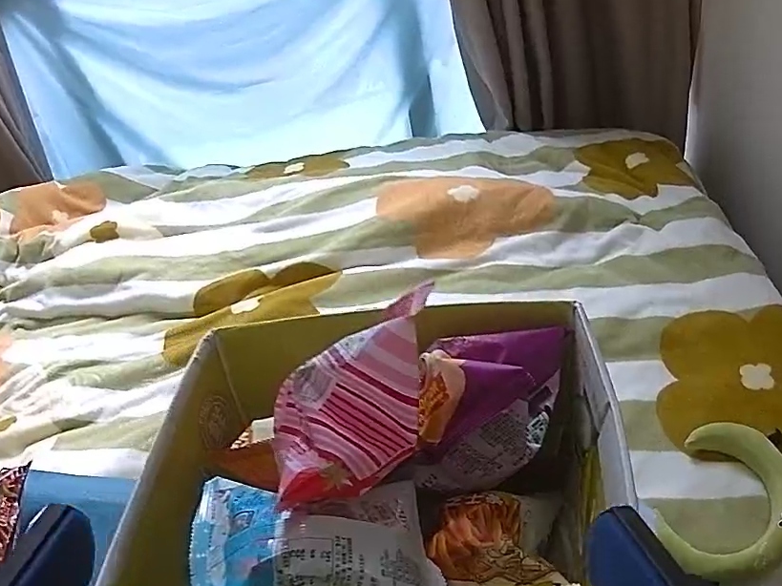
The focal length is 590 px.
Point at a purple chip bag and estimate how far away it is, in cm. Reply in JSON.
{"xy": [491, 388], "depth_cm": 28.8}
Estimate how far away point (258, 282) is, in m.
0.938
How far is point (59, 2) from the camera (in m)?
1.263
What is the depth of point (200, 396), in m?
0.371
